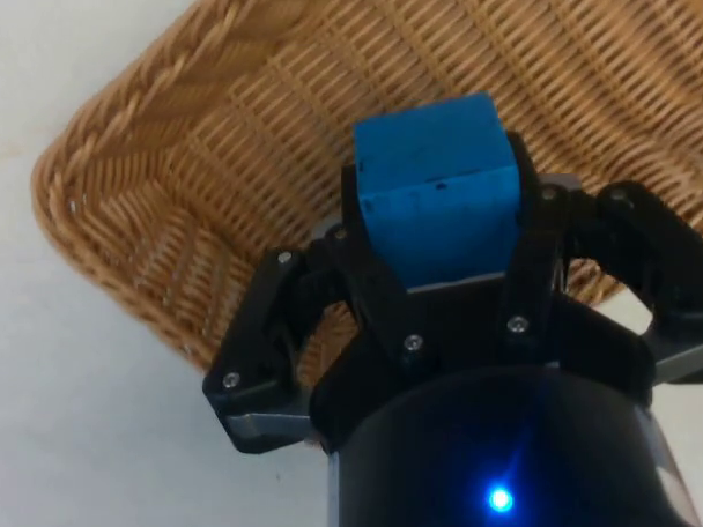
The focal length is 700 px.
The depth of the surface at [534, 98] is 29 centimetres.
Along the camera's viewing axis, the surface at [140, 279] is 30 centimetres out.
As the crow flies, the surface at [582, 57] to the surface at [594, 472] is 22 centimetres.
